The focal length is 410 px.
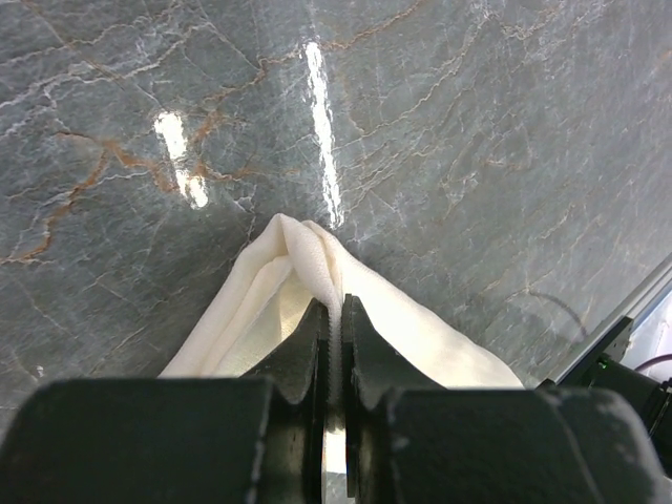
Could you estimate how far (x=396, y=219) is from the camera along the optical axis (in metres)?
0.197

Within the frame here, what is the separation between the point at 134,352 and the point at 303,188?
83mm

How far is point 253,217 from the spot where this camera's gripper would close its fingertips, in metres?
0.044

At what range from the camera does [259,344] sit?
5.97 inches

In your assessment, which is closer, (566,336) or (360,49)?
(360,49)

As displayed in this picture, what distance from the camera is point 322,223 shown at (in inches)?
6.72

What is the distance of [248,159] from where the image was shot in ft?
0.464

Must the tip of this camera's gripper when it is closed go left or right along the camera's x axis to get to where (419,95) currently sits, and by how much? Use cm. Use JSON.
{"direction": "right", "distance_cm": 3.6}

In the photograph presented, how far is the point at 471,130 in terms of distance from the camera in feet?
0.689

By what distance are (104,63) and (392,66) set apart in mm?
105

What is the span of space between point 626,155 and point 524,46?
0.660 feet

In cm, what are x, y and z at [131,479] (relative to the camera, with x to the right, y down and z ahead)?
(-1.5, 1.6, 3.0)

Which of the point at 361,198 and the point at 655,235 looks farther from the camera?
the point at 655,235

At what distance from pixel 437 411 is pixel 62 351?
0.132 meters

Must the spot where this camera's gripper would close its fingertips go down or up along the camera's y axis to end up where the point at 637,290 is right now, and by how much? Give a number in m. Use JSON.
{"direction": "down", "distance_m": 0.028}

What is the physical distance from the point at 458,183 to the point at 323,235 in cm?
9.8

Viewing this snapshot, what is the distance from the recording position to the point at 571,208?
31.5 cm

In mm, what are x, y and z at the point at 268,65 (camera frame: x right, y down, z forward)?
(-24, -62, 135)

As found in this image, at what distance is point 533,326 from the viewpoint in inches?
13.58

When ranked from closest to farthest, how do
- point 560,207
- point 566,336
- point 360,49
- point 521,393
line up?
point 521,393 → point 360,49 → point 560,207 → point 566,336

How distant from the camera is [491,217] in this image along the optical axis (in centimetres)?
24.8

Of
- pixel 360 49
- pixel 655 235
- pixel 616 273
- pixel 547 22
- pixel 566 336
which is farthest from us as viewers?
pixel 655 235

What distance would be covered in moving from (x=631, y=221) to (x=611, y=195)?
8.3 cm

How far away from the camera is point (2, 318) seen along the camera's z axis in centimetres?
11.2

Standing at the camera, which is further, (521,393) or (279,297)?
(279,297)

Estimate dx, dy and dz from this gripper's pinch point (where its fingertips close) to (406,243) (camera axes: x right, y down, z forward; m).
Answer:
(0.034, -0.024, 0.058)

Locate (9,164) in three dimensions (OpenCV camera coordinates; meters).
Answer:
(-0.084, -0.023, 0.103)
